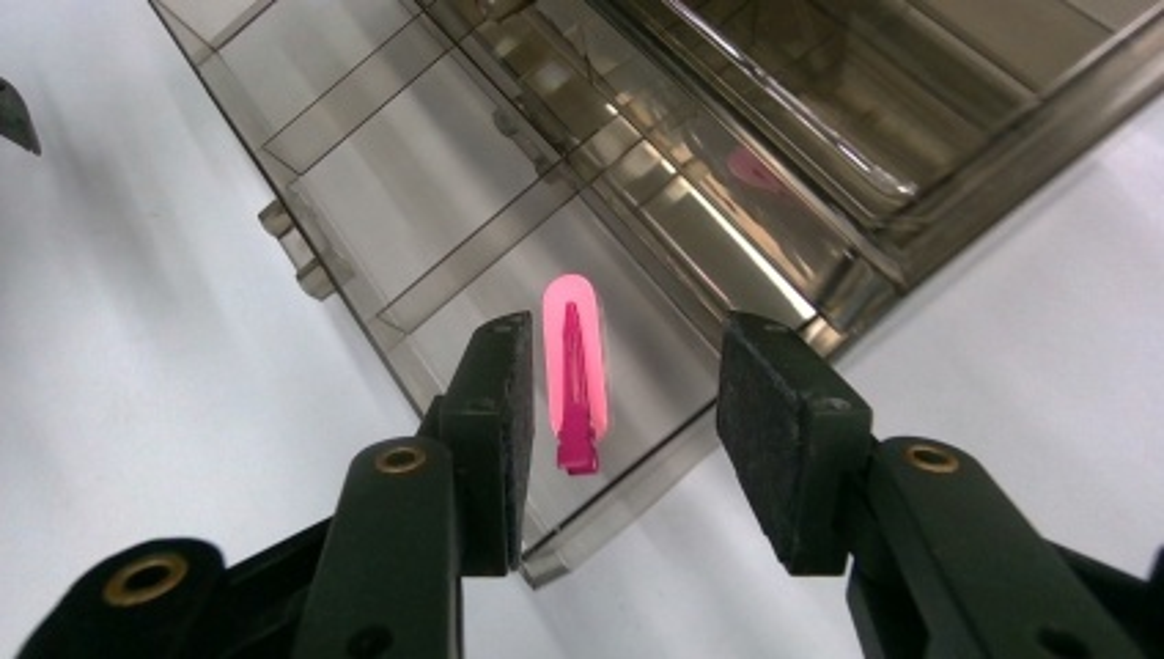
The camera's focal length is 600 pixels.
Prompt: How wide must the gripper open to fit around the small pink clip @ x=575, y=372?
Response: Somewhere near 14 millimetres.

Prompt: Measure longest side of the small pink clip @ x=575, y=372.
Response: Looks like 51 millimetres.

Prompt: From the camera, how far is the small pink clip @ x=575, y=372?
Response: It's roughly 145 millimetres from the lens.

